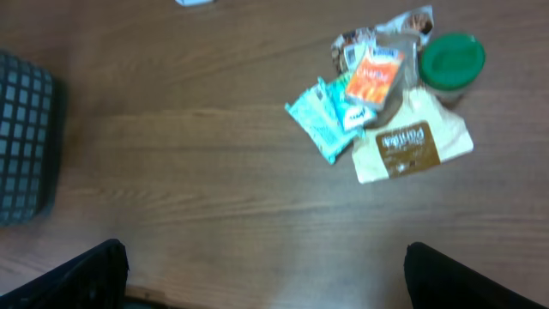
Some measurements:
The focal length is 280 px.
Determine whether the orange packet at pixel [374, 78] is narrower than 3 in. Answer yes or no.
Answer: Yes.
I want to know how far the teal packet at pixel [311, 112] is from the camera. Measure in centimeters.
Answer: 43.7 cm.
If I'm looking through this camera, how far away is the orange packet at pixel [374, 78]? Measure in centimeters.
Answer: 34.7 cm.
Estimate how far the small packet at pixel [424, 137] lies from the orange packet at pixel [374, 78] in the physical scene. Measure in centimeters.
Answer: 10.1 cm.
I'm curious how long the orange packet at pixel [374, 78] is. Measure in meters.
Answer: 0.079 m.
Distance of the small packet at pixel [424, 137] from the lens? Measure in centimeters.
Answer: 35.8 cm.
